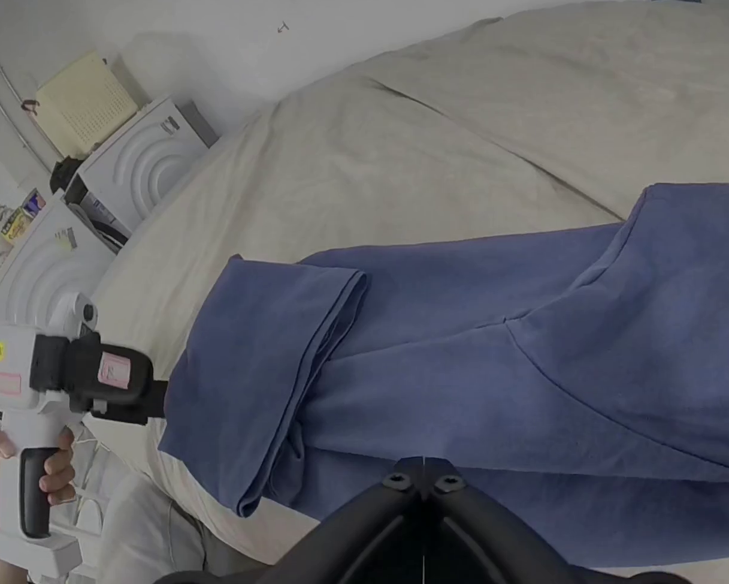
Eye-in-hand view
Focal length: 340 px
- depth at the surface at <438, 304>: 18.0 centimeters
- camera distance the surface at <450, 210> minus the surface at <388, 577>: 18.6 centimeters
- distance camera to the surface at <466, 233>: 22.6 centimeters
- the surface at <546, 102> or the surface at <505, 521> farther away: the surface at <546, 102>
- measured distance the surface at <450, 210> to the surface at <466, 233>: 3.1 centimeters
